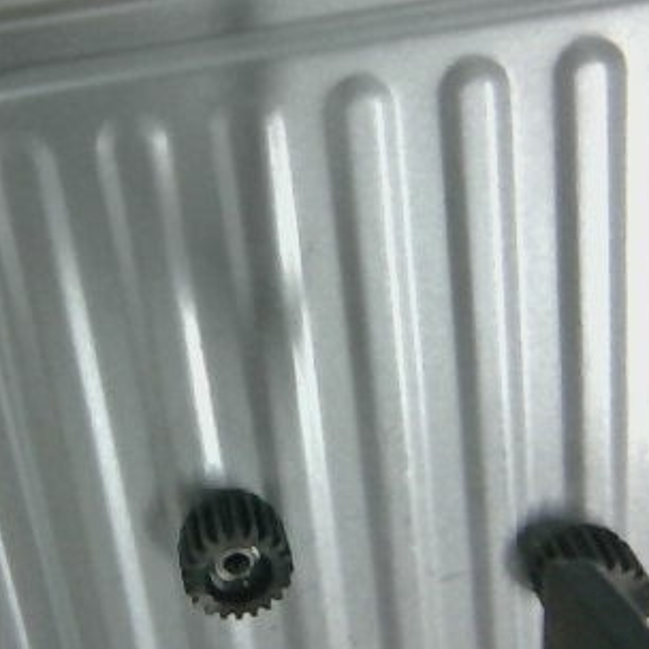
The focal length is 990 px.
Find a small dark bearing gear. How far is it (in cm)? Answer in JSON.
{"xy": [231, 547], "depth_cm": 18.7}
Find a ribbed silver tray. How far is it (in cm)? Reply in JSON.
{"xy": [434, 227], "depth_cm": 18.0}
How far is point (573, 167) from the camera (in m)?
0.177
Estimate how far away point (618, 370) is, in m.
0.191
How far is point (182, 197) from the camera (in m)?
0.176
